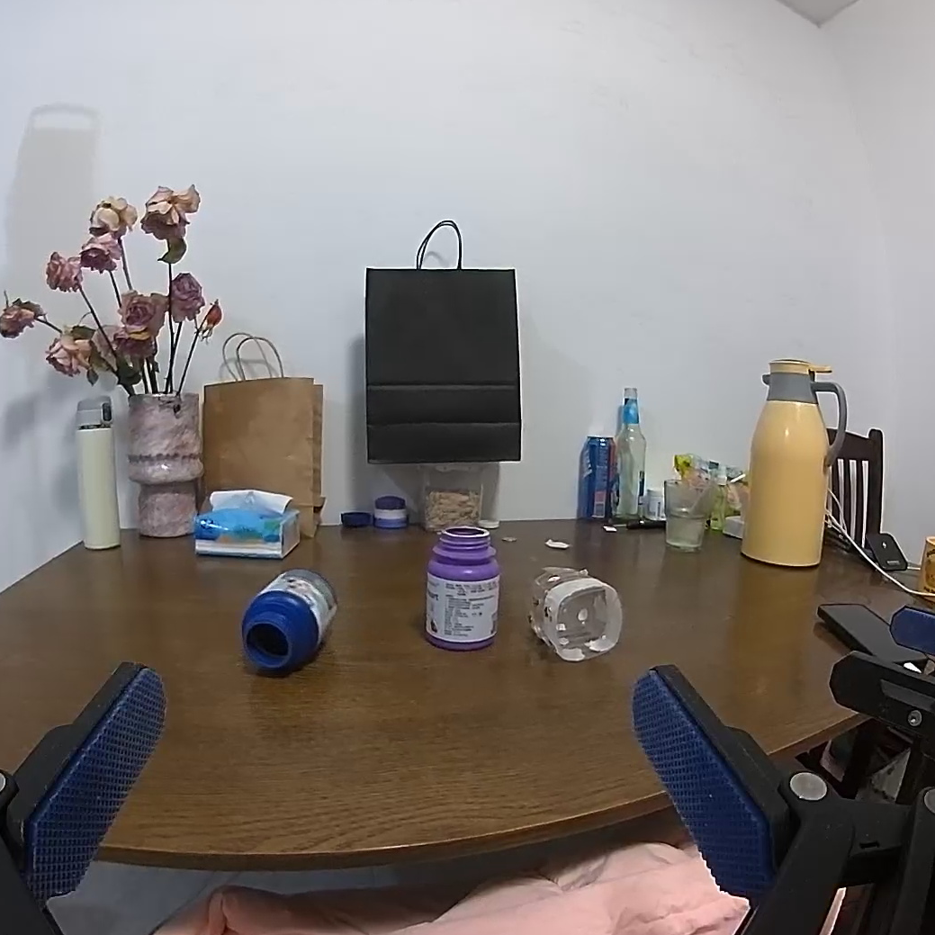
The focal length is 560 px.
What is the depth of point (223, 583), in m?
0.642
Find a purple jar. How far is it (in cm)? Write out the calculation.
Position in the image: (463, 572)
Edges: (461, 650), (464, 527)
Size in the image = √((464 - 461)² + (650 - 527)²) = 123 px
Actual size ≈ 10.6 cm
Depth = focal length × actual size / size in the image = 560 × 10.6 / 123 = 48.3 cm
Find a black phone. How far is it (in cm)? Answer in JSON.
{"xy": [862, 630], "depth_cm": 40.6}
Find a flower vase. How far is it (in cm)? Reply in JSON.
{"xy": [163, 459], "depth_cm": 84.1}
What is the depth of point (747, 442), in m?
1.119
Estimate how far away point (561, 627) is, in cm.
43.0
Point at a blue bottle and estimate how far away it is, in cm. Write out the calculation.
Position in the image: (288, 617)
Edges: (250, 602), (323, 638)
Size in the image = √((323 - 250)² + (638 - 602)²) = 81 px
Actual size ≈ 6.3 cm
Depth = focal length × actual size / size in the image = 560 × 6.3 / 81 = 43.6 cm
